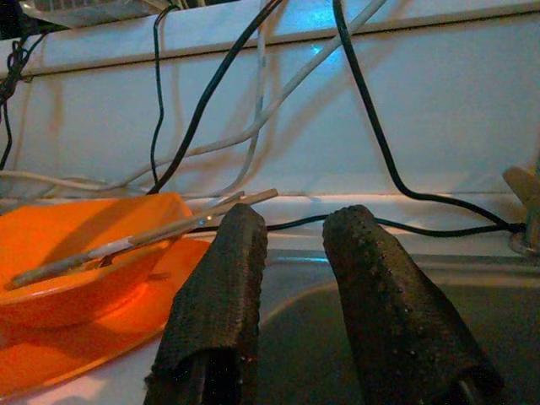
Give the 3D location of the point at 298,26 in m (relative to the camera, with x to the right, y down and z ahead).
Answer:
(0.026, -0.155, 0.302)

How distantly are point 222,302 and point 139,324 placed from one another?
20.2 cm

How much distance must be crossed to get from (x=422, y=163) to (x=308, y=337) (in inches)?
7.75

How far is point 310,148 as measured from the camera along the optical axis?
0.355 meters

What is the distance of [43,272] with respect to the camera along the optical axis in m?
0.265

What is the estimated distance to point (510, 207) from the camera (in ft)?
1.034

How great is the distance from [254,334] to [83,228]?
0.318m

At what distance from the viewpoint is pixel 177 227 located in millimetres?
247

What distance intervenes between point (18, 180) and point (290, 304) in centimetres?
41.3

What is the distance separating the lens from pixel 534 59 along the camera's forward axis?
11.08 inches

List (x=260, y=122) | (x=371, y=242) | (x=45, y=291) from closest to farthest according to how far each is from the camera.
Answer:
(x=371, y=242), (x=45, y=291), (x=260, y=122)

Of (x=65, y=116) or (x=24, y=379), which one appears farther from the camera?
(x=65, y=116)

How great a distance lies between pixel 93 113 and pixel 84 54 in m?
0.066

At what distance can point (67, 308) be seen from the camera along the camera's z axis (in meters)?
0.205

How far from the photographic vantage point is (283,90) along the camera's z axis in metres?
0.284

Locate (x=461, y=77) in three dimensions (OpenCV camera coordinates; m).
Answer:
(0.171, -0.109, 0.299)

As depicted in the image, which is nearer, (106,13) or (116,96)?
(106,13)

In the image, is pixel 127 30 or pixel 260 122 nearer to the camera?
pixel 260 122

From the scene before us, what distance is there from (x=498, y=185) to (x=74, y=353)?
37.3 centimetres

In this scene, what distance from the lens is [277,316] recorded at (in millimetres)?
250

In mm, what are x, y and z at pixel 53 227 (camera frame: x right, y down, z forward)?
(-206, 27, 320)

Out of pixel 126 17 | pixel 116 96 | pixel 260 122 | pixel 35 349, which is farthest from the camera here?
pixel 116 96

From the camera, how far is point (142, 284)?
0.880ft
